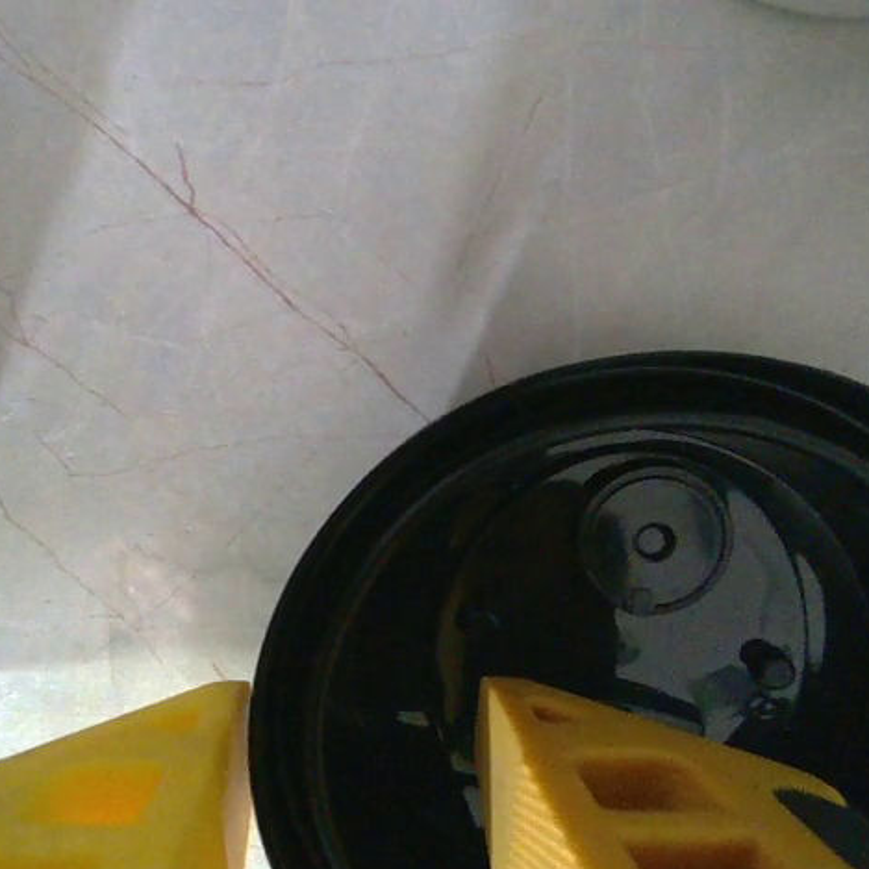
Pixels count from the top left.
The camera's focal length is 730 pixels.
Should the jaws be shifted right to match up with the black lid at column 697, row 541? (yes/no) yes
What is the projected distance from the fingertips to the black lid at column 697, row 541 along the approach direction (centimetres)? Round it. 1 cm
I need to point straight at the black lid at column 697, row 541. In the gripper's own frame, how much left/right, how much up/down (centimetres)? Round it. right by 4 cm, up by 2 cm
